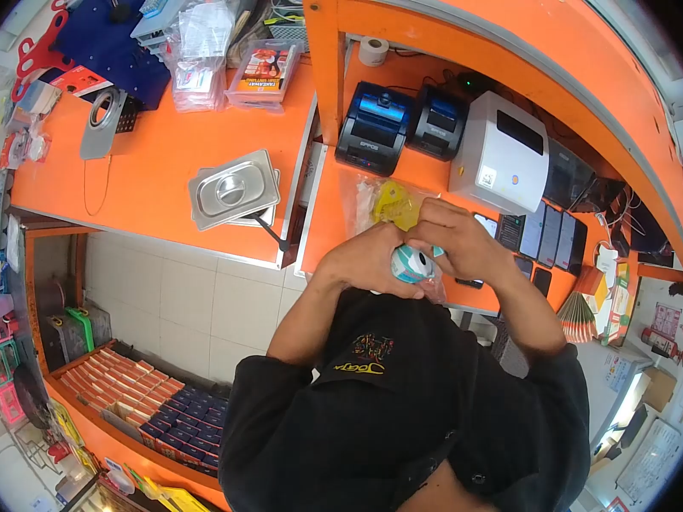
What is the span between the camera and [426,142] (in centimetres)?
51.4

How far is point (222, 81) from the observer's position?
47.7 centimetres

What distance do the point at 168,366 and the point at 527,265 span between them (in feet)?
6.394

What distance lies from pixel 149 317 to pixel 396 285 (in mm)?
1702

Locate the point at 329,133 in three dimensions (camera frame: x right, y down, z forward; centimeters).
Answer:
(-2.5, -27.5, 54.3)

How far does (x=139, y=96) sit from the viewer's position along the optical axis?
0.469m

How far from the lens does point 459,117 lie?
0.476 meters

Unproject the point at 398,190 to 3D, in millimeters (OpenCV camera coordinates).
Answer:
(110, -125, 489)

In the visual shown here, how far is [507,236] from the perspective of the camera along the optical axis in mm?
566

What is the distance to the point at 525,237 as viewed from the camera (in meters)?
0.562

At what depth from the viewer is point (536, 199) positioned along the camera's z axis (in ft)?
1.369

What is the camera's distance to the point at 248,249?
86.9cm

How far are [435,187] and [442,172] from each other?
0.045m

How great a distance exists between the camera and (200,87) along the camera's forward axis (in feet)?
1.464

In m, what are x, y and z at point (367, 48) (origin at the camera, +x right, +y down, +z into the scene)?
(0.070, -0.490, 0.473)
